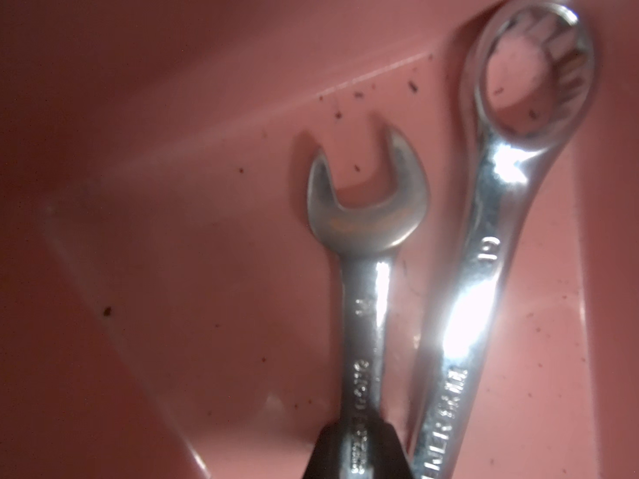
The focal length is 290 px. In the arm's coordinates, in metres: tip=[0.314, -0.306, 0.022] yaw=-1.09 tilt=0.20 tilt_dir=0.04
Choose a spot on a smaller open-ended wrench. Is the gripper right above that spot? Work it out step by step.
Smaller open-ended wrench: at (363, 234)
Where the gripper would land: (361, 427)
Error right in the image ≈ 0.001 m
Error up in the image ≈ 0.059 m
Image right, in the arm's axes = (cos(yaw), sin(yaw)) = (cos(-1.09), sin(-1.09)) = (0.462, -0.887)
Image up, in the arm's axes = (-sin(yaw), cos(yaw)) = (0.887, 0.462)
Move = error right × image right + error up × image up = 0.001 × (0.462, -0.887) + 0.059 × (0.887, 0.462) = (0.053, 0.026) m
New position = tip + move = (0.314, -0.306) + (0.053, 0.026) = (0.367, -0.280) m
Length of the move = √(0.053² + 0.026²) = 0.059 m
Lined up (within 0.02 m)? 0.059 ≥ 0.02, so no
